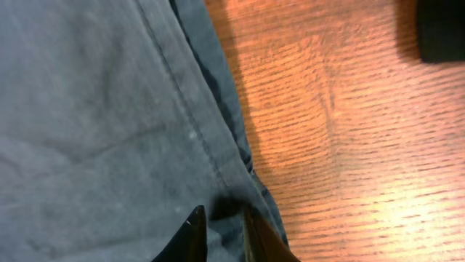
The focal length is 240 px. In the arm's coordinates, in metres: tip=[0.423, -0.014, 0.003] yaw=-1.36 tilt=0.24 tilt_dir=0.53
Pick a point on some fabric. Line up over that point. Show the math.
Fabric: at (125, 149)
Where the gripper would land: (231, 204)
Gap right in the image ≈ -0.048 m
Gap up in the image ≈ 0.024 m
Image right, in the arm's axes = (cos(yaw), sin(yaw)) = (cos(-1.36), sin(-1.36)) = (0.209, -0.978)
Image up, in the arm's axes = (-sin(yaw), cos(yaw)) = (0.978, 0.209)
Move = gap right * image right + gap up * image up = -0.048 * (0.209, -0.978) + 0.024 * (0.978, 0.209) = (0.013, 0.052) m
Goal = tip + move = (0.423, -0.014) + (0.013, 0.052) = (0.436, 0.038) m
Distance to move = sqrt(0.013^2 + 0.052^2) = 0.054 m
Already lined up (within 0.02 m)? 0.054 >= 0.02, so no
